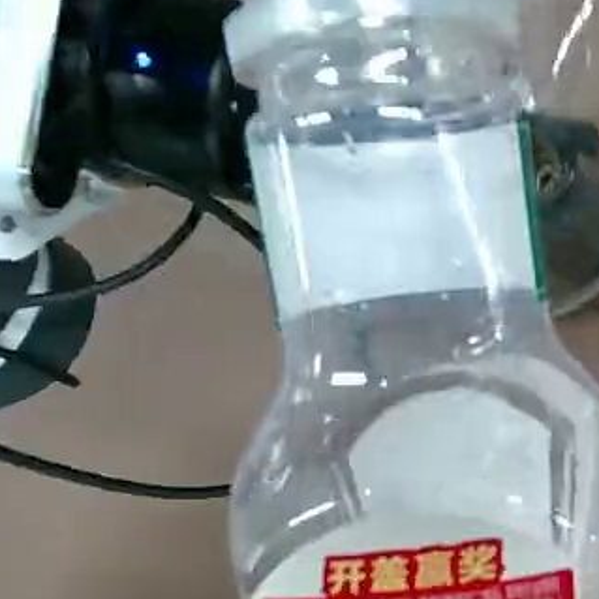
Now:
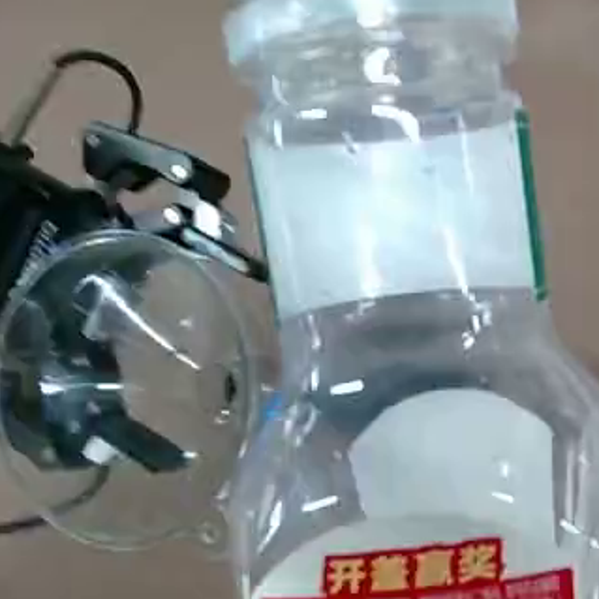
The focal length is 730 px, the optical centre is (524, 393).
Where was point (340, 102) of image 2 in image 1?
moved
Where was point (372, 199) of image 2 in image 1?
moved
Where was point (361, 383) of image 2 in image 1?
moved
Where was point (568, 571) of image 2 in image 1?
moved
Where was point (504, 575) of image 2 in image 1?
moved
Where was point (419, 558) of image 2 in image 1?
moved
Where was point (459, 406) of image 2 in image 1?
moved
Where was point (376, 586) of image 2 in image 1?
moved
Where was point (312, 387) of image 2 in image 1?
moved
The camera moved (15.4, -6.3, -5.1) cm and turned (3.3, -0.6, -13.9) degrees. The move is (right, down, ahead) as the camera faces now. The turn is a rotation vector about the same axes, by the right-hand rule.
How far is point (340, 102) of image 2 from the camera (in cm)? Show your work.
Match in image 1: it moved, so can't triangulate
Depth by eye ≈ 9.4 cm
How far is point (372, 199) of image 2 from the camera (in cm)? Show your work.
Match in image 1: it moved, so can't triangulate
Depth by eye ≈ 9.5 cm
